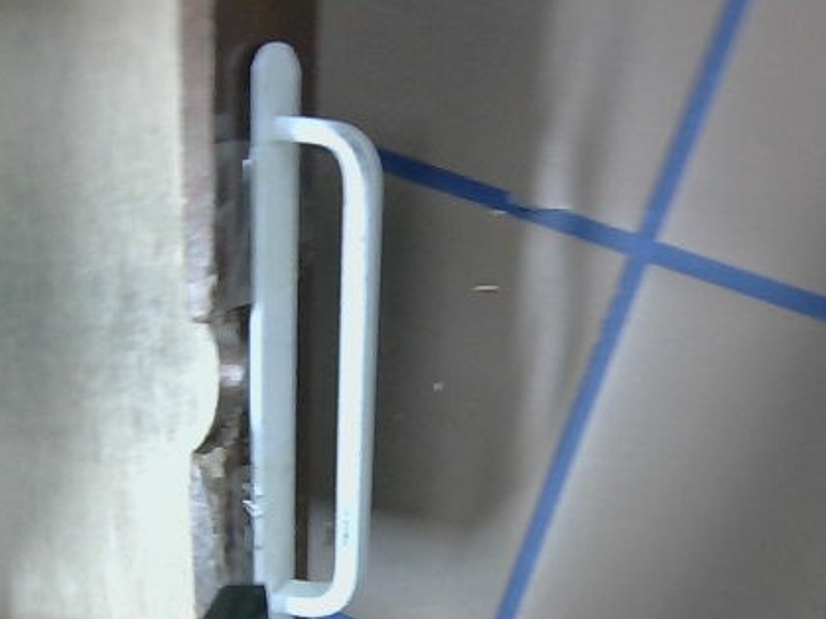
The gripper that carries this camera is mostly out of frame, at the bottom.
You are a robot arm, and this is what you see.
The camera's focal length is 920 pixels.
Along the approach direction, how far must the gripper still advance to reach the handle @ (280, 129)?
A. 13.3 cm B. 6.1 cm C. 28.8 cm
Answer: A
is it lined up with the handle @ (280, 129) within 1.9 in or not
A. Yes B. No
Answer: B
